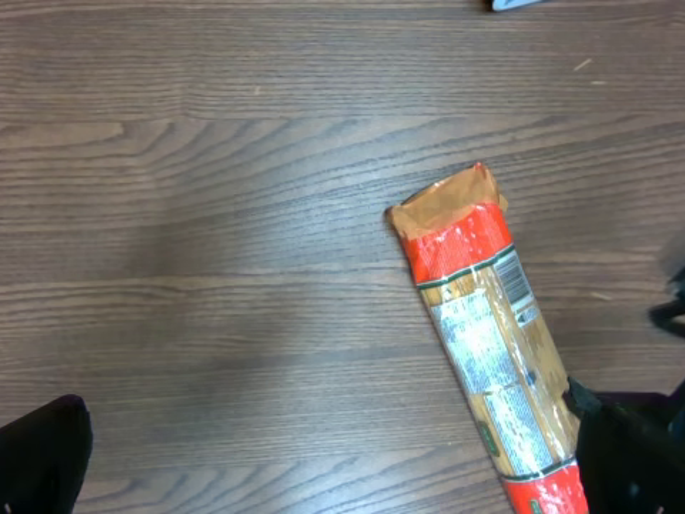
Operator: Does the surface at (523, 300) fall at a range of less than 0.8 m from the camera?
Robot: yes
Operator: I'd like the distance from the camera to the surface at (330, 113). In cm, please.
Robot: 38.4 cm
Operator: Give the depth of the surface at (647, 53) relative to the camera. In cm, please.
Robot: 42.4 cm
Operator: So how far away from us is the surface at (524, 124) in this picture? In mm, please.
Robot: 409 mm
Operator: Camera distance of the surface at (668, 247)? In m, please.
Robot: 0.433 m
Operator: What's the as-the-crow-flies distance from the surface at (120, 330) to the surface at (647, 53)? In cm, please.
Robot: 51.8 cm
